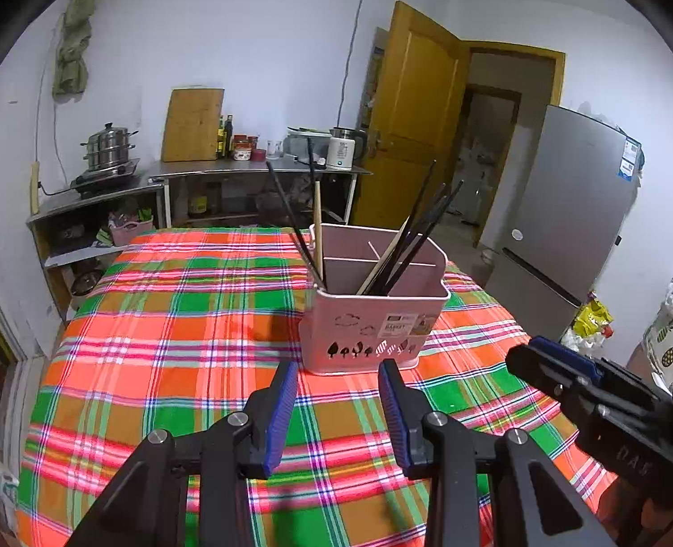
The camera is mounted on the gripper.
1. Tell me which of the spot at pixel (x=404, y=237) and the spot at pixel (x=181, y=119) is more distant from the lens.
the spot at pixel (x=181, y=119)
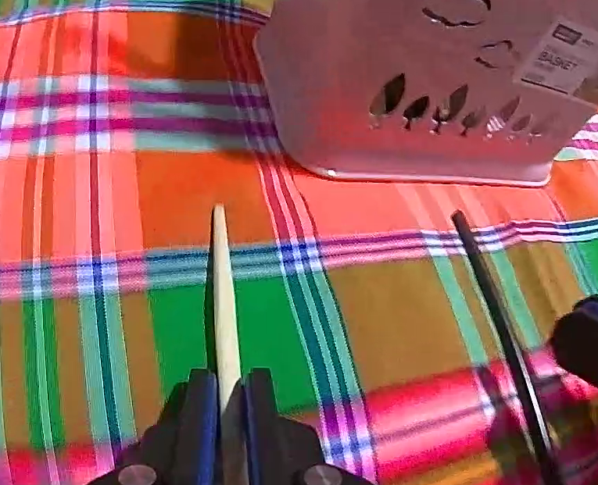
2. Tell me which of the spot at pixel (x=295, y=112) and the spot at pixel (x=238, y=457) is more distant from the lens.
the spot at pixel (x=295, y=112)
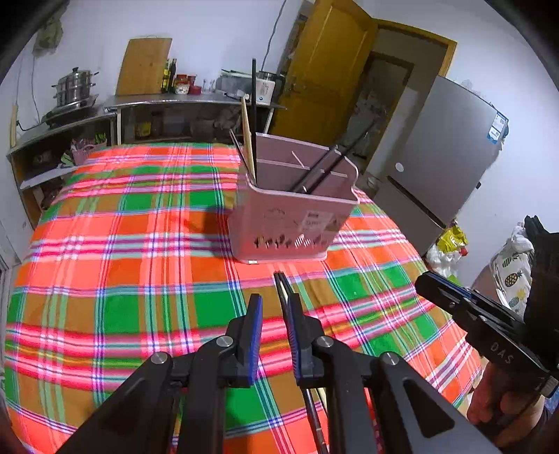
3. Tell me which of the spot at pixel (x=157, y=360) and the spot at pixel (x=369, y=176) is more distant from the lens.
the spot at pixel (x=369, y=176)
